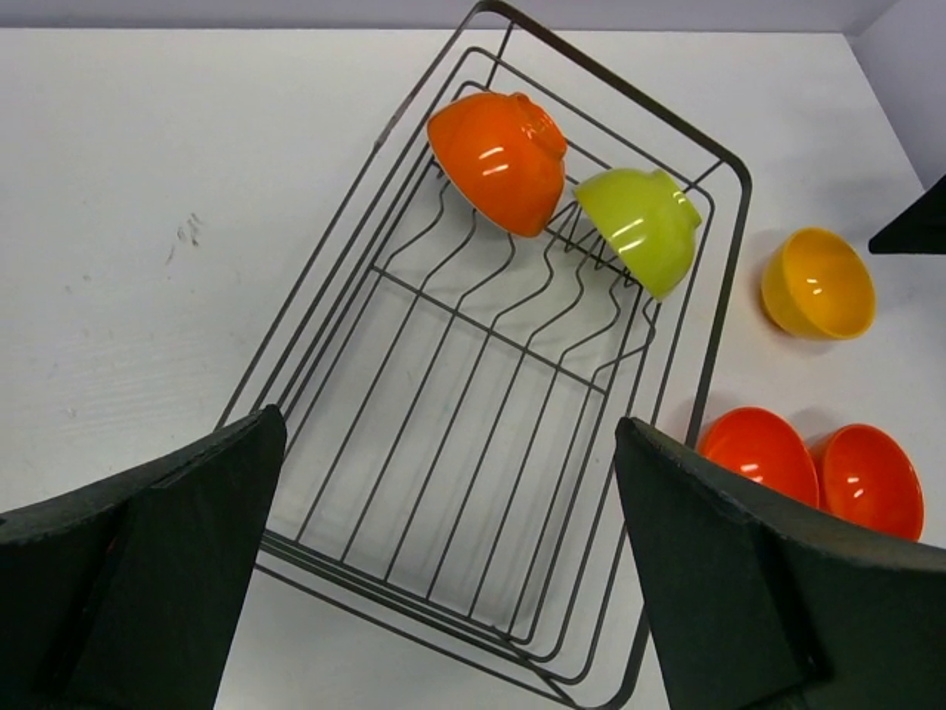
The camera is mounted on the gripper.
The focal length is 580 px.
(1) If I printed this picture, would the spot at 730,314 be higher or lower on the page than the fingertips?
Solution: Higher.
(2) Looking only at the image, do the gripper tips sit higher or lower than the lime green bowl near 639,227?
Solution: Lower.
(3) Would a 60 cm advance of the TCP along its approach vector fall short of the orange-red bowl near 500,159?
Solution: No.
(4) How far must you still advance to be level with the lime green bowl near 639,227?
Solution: 24.1 cm.
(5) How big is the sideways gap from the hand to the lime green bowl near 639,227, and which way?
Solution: Right 11.8 cm.
